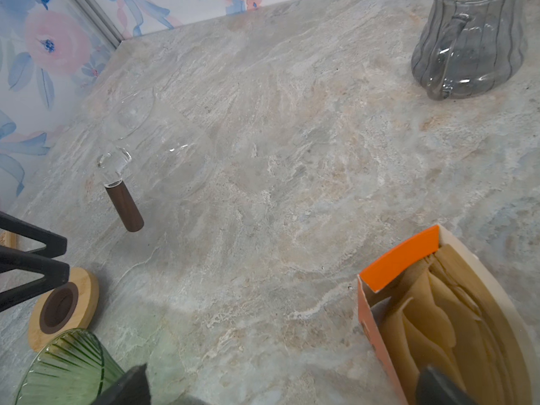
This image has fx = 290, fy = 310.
<question>Which way, right or left, should the single coffee filter be pushed, as seen from the camera, to bring it to the middle of the picture?</question>
<answer>left</answer>
<question>If the single coffee filter were pushed to the right in the image, would it end up nearer the photo's centre?</question>
<answer>no</answer>
<question>Would the orange box located at (395, 265) get closer to the centre if the camera's view shifted left?</question>
<answer>no</answer>
<question>If the left half of the photo were blacked out, could you still see the part of the orange box located at (395, 265)?</question>
<answer>yes</answer>
